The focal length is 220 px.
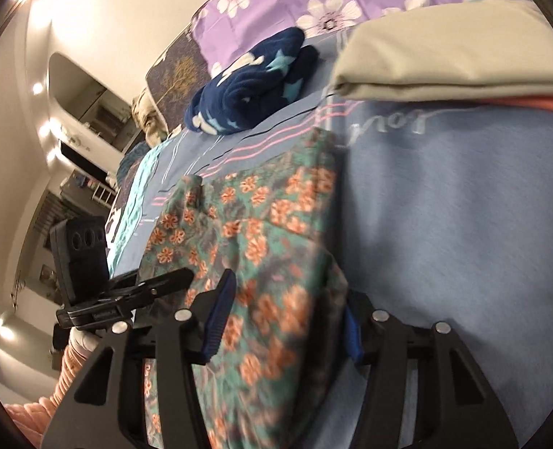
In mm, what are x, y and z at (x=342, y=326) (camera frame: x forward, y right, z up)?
(91, 30, -47)

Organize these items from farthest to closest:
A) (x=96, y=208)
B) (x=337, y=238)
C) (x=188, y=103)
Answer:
(x=96, y=208), (x=188, y=103), (x=337, y=238)

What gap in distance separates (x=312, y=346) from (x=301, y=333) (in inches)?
0.43

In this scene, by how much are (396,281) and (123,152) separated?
366.2cm

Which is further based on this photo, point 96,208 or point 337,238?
point 96,208

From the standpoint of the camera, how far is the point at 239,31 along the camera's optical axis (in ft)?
2.160

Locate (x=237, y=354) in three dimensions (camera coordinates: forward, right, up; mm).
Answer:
(109, -22, -74)

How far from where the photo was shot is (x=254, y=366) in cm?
9.6

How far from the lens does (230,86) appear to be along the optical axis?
282mm

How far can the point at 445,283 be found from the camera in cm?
7.3

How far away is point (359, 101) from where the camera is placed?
16.0 centimetres

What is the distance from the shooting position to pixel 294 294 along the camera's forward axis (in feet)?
0.332

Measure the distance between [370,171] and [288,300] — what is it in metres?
0.092

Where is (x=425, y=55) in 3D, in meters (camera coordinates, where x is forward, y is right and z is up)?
(0.084, 0.094, 0.105)

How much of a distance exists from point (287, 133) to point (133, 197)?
30.87 inches

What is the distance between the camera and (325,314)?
95 millimetres

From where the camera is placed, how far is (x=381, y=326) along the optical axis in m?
0.069

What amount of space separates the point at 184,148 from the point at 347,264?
0.701 meters

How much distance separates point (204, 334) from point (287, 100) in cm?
33.4

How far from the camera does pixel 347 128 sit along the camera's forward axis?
0.517ft

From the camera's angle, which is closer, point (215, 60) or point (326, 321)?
point (326, 321)

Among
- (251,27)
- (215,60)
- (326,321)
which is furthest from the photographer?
(215,60)

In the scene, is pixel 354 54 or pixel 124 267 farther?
pixel 124 267
